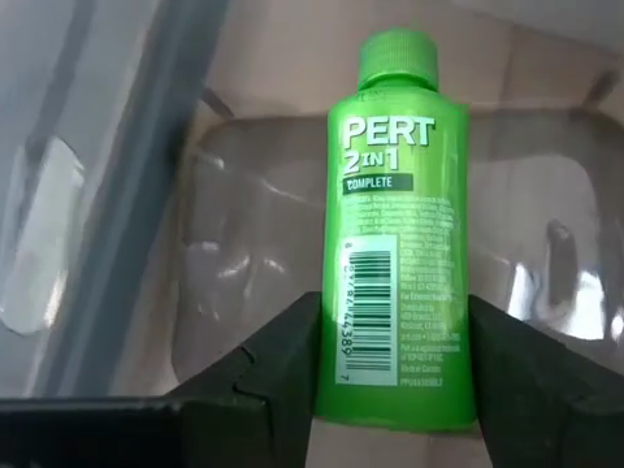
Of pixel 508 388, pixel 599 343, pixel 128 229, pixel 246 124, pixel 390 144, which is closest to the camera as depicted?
pixel 508 388

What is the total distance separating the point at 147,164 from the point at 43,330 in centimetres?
6.9

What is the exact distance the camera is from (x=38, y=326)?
126 mm

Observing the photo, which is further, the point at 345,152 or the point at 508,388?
the point at 345,152

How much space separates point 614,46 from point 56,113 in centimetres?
18.6

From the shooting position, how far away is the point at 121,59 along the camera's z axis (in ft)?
0.454

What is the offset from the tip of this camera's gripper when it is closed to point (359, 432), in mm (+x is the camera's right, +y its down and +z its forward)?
(-3, 51, 40)

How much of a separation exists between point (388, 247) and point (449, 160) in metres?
0.025

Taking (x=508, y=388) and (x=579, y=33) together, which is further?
(x=579, y=33)

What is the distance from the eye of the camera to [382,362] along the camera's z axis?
0.082 meters

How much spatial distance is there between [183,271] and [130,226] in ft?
0.094

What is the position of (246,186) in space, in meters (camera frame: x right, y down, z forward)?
(-0.027, -0.019, 0.177)

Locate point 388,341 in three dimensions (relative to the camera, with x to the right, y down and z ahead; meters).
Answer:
(0.015, 0.022, 0.083)

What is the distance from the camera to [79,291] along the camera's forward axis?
138mm

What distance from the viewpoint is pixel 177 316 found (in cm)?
17.7

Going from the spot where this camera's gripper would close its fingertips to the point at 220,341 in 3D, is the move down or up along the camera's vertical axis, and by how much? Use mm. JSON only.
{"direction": "down", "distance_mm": 22}

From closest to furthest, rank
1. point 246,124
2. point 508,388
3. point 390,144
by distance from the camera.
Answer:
point 508,388 → point 390,144 → point 246,124

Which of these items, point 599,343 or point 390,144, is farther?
point 599,343

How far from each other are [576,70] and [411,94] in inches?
3.78

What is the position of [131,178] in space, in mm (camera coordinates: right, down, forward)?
(-65, -20, 159)

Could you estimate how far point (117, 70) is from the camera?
0.138 metres

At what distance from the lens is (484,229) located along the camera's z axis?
5.81 inches

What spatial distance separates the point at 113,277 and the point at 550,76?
176 millimetres

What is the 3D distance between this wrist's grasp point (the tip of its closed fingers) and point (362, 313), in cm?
2.4

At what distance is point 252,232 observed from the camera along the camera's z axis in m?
0.173

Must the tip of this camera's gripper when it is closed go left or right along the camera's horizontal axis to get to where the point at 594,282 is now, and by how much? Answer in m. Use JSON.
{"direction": "right", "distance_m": 0.076}

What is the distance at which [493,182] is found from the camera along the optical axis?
150mm
